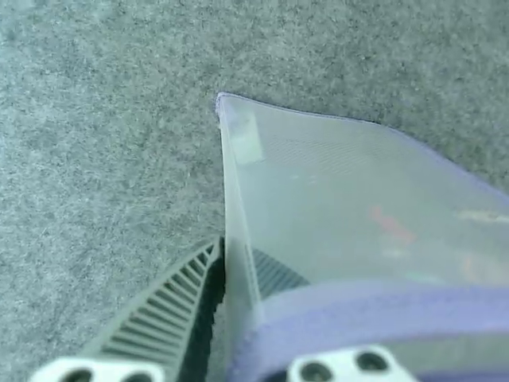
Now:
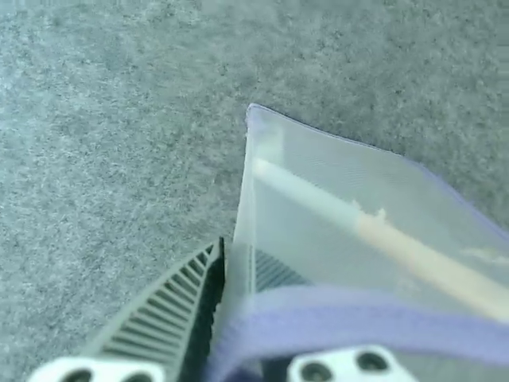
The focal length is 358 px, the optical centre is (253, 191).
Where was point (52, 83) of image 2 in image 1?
[14, 99]
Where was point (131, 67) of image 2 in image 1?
[91, 71]
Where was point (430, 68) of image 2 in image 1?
[399, 29]
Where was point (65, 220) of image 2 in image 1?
[47, 233]
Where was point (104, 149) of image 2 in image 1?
[75, 157]
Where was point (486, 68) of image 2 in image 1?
[459, 19]
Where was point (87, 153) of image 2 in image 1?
[59, 165]
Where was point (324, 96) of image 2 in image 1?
[292, 73]
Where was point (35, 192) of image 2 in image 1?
[14, 209]
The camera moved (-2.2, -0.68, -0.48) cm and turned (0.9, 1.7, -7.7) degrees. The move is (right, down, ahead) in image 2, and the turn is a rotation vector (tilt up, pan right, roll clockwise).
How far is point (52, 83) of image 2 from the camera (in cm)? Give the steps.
Same point in image 1: (14, 99)
Lens distortion: small
Corrected for the turn = (14, 99) rotated by (-0.9, -1.7, 7.7) degrees = (14, 71)
Shift in x = 14 - 52 = -38 px
Pixels from centre = 14 - 253 = -239 px
Depth = (focal length * move right - pixels from centre * move ahead) / shift = (358 * (-2.2) - (-239) * (-0.48)) / (-38) = (-787.6 - 114.72) / (-38) = -902.32 / (-38) = 23.7 cm
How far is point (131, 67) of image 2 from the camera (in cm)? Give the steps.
Same point in image 1: (91, 71)
Lens distortion: small
Corrected for the turn = (91, 71) rotated by (-0.9, -1.7, 7.7) degrees = (96, 54)
Shift in x = 96 - 131 = -35 px
Pixels from centre = 96 - 253 = -157 px
Depth = (focal length * move right - pixels from centre * move ahead) / shift = (358 * (-2.2) - (-157) * (-0.48)) / (-35) = (-787.6 - 75.36) / (-35) = -862.96 / (-35) = 24.7 cm
